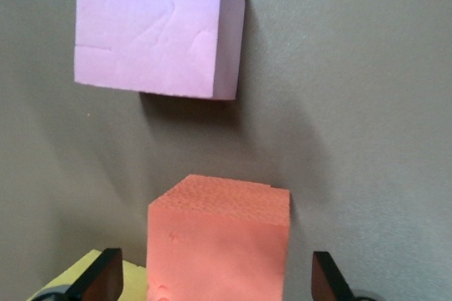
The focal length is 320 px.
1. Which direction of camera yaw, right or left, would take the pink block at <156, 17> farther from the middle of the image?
Right.
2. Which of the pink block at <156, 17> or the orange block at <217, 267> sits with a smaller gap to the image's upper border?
The pink block.
